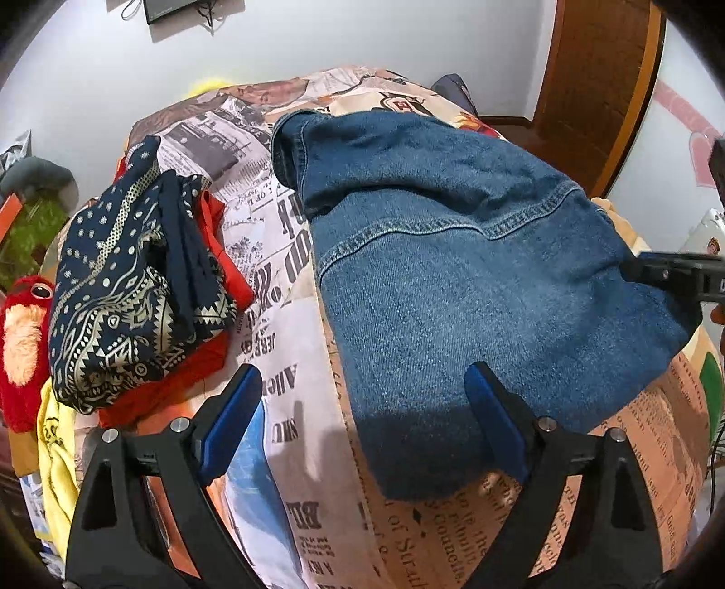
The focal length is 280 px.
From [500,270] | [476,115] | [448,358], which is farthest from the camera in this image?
[476,115]

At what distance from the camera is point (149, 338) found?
5.62 inches

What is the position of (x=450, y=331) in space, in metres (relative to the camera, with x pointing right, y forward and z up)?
(0.043, 0.131, -0.019)

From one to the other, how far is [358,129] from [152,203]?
0.669ft

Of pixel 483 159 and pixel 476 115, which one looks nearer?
pixel 483 159

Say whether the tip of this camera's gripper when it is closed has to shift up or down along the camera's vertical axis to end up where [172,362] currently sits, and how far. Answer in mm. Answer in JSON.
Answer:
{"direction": "down", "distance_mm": 25}

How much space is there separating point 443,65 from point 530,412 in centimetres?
173.9

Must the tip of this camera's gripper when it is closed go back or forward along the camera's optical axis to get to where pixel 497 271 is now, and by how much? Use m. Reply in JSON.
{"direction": "forward", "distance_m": 0.022}

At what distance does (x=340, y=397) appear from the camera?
15.3 centimetres

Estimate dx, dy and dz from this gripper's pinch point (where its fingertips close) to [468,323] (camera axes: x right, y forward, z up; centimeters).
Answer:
(5.3, 0.2, 1.9)

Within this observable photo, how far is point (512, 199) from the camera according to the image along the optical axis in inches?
6.62

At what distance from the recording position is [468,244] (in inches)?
6.38

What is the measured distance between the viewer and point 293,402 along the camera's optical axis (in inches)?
6.24

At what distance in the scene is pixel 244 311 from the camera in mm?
254

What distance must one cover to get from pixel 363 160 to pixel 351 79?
1.620 feet

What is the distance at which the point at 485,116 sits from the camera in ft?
4.991

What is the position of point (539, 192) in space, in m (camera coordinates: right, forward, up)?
(0.128, 0.164, 0.072)

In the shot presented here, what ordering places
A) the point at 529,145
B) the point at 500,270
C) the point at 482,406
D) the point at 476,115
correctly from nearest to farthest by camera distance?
the point at 482,406 → the point at 500,270 → the point at 476,115 → the point at 529,145

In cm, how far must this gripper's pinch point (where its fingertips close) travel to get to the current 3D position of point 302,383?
5.4

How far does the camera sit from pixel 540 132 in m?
1.536

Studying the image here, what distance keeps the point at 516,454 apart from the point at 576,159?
2165 mm

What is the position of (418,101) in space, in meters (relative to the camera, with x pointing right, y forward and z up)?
(0.109, 0.450, 0.378)

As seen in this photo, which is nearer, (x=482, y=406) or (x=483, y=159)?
(x=482, y=406)

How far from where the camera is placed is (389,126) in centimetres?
18.1

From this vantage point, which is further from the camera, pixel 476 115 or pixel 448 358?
pixel 476 115

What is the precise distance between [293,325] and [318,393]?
0.175 feet

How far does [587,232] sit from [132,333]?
12.69 inches
